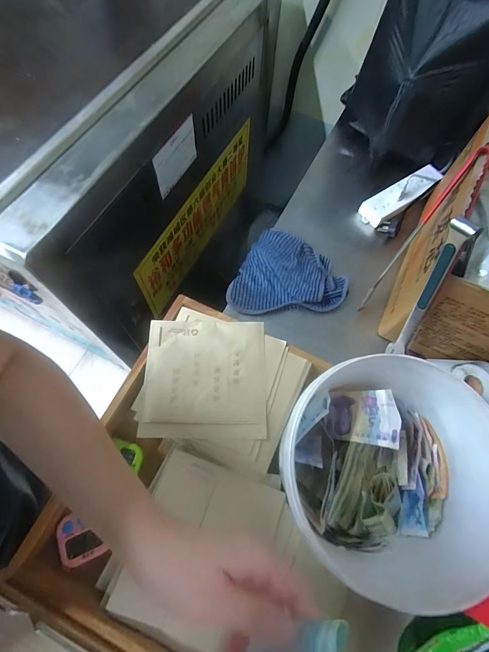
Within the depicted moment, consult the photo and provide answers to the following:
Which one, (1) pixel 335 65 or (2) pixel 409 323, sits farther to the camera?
(1) pixel 335 65

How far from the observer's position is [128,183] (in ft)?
1.943

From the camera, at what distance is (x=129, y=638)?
0.359 m

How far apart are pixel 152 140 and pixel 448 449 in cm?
66.8

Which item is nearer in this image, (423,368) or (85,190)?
(423,368)

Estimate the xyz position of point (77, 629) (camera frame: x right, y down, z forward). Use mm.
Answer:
(-183, 332, 356)

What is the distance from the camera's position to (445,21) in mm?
505

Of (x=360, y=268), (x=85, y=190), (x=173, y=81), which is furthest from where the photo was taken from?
(x=360, y=268)

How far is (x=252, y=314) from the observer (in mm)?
568

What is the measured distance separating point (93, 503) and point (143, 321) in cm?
61.5

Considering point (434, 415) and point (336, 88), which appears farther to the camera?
point (336, 88)

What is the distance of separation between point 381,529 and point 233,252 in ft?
4.342

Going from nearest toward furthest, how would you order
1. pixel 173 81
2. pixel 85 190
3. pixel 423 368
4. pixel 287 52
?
pixel 423 368, pixel 85 190, pixel 173 81, pixel 287 52

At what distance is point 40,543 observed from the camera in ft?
1.314

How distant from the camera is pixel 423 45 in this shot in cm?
52.7

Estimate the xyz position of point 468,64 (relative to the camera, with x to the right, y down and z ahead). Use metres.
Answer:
(0.375, -0.438, 0.545)

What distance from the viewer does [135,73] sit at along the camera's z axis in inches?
23.59

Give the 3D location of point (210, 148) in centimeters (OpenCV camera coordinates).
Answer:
(-8.7, -44.7, 81.7)

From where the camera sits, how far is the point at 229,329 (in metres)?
0.493

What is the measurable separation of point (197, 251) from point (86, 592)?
2.718ft

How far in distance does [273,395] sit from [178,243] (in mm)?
565

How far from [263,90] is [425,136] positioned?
54.0 cm

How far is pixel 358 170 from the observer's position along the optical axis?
28.52 inches
